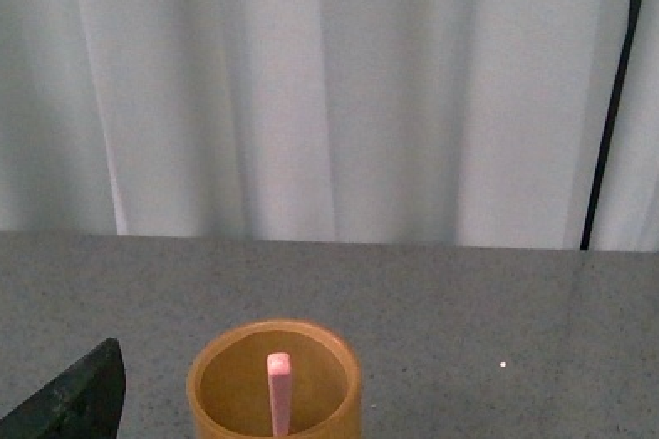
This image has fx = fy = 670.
**Question:** is the gripper right of the pink chopstick at (279, 392)
Reply YES or NO.
**Answer:** YES.

**Question:** Homework: in the wrist camera image, how far above or below the gripper axis is the pink chopstick at (279, 392), in millimeters? A rough figure will do. Use signs: + is down.
**Answer:** 96

**Question:** I need the approach-axis distance from the fingertips to the pink chopstick at (279, 392). Measure in millimeters. A rough figure will do.
**Answer:** 87

